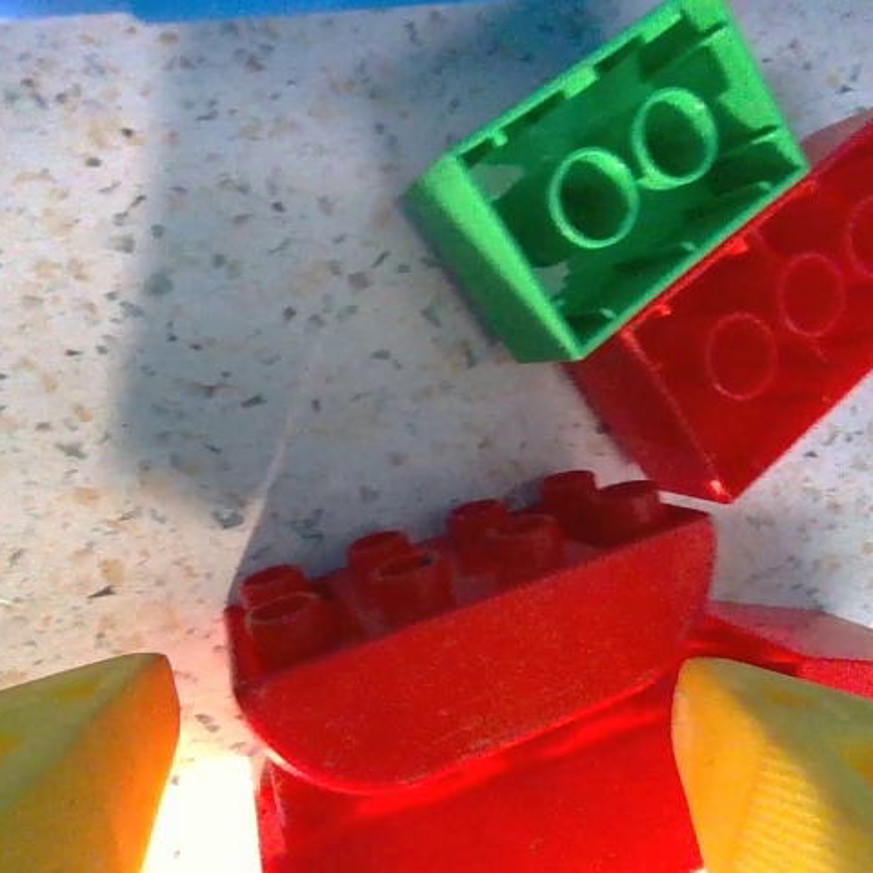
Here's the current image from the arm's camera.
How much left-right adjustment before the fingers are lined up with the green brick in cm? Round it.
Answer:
right: 2
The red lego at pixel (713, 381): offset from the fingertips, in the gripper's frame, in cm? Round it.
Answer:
right: 4 / up: 3 / forward: 3
